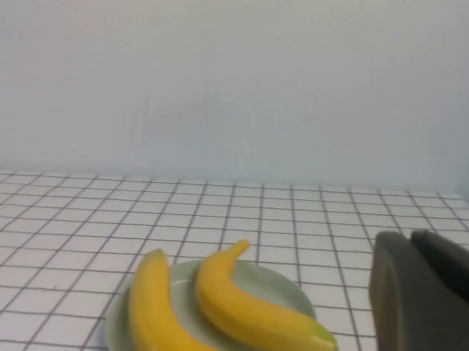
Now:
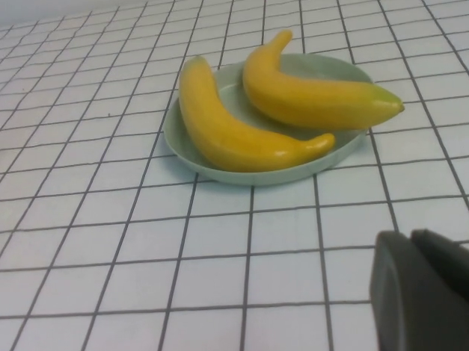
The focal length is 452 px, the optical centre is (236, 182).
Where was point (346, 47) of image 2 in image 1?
[295, 263]
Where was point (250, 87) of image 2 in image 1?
[200, 290]
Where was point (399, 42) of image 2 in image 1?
[342, 269]
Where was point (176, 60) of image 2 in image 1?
[137, 241]
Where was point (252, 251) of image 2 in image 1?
out of view
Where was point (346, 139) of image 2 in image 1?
out of view
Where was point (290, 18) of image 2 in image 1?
[250, 223]
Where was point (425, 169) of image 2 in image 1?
out of view
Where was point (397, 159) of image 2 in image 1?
out of view
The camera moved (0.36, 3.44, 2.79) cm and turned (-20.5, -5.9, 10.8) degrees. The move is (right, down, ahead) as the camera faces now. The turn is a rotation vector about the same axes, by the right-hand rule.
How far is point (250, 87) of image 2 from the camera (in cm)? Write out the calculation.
Same point in image 1: (200, 290)
Lens distortion: small
With the camera's turn undone = (200, 290) rotated by (20.5, 5.9, -10.8) degrees = (252, 127)
Parallax in y = 127 - 87 = 40 px
Pixels from centre = 127 - 182 = -55 px
Depth = (focal length * move down - pixels from centre * move ahead) / parallax = (452 * 3.44 - (-55) * 2.79) / 40 = (1554.88 - (-153.45)) / 40 = 1708.33 / 40 = 42.7 cm
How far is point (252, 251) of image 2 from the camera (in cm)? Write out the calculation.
Same point in image 1: out of view, so can't triangulate
Estimated depth ≈ 31.2 cm
